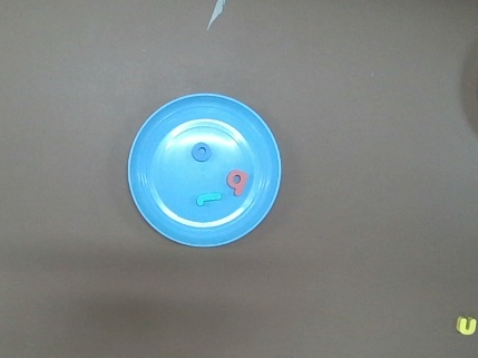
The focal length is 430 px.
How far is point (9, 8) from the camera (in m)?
0.55
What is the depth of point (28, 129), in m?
0.57
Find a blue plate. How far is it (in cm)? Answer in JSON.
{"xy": [203, 161], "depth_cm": 57.6}
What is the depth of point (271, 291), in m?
0.60
